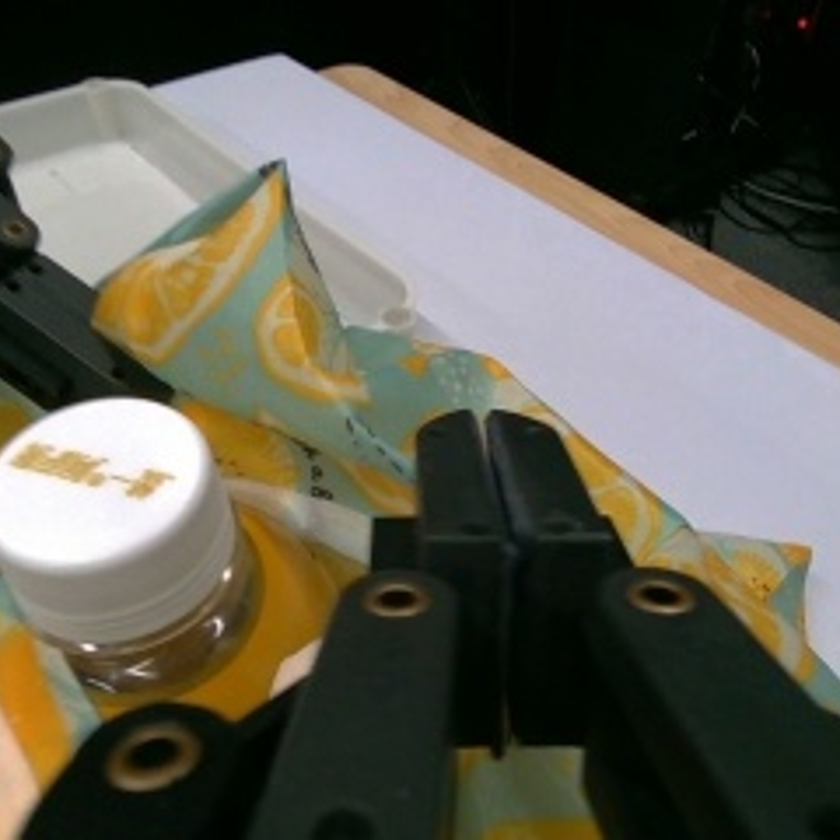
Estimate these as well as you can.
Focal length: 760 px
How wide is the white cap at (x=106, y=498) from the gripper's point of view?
Around 2.8 cm across.
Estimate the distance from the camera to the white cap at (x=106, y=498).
Close to 9.6 cm.
